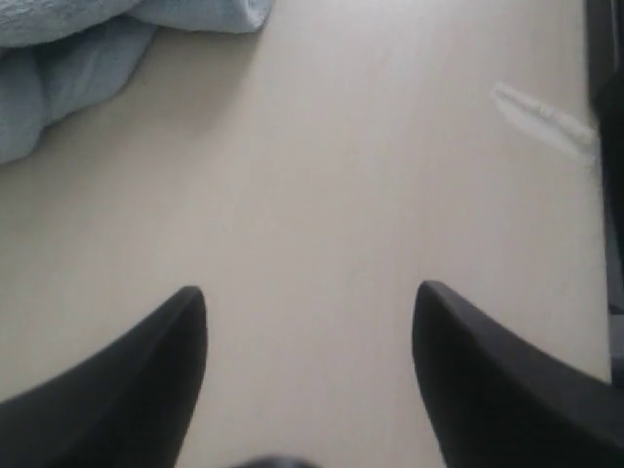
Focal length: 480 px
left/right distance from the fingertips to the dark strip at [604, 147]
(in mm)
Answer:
Right: 148 mm.
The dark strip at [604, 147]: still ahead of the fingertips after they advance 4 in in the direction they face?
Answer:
Yes.
